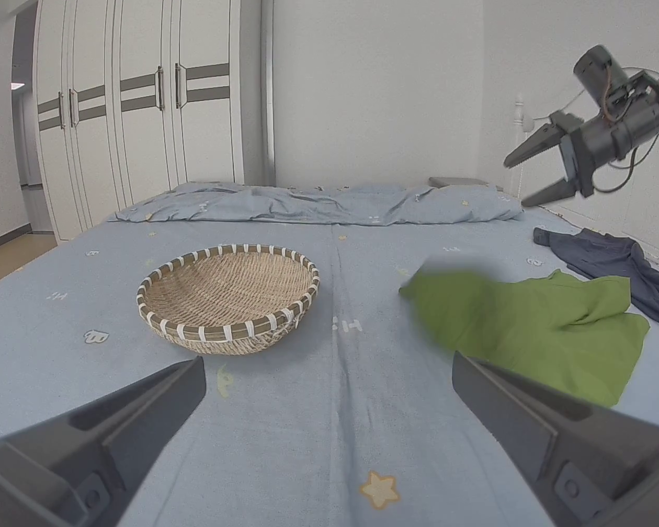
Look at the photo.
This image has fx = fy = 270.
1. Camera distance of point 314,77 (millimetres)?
1560 mm
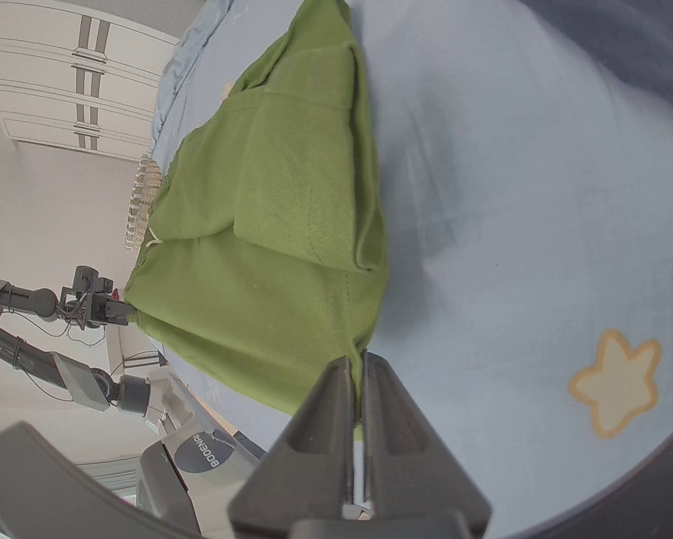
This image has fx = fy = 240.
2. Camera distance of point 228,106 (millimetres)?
167 mm
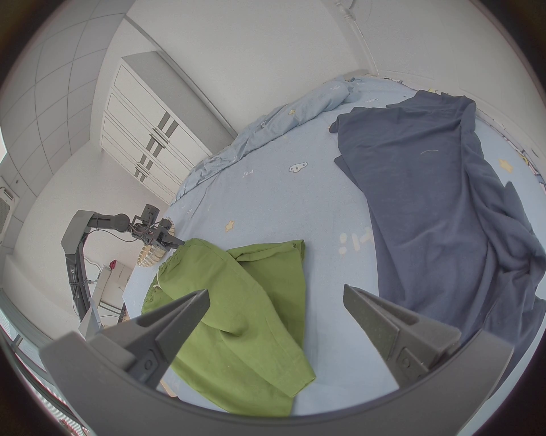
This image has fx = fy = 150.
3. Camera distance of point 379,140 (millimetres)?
242 mm
